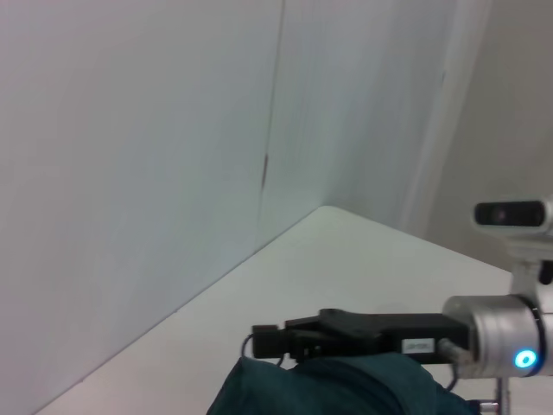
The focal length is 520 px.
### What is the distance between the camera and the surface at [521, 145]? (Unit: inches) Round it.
53 in.

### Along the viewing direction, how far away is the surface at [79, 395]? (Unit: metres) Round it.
0.47 m.

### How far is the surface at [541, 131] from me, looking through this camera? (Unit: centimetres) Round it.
131 cm.

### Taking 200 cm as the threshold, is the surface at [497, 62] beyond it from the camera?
No.

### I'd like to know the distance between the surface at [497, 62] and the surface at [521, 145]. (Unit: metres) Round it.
0.22 m.

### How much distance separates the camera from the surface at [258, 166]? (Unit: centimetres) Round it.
62 cm.

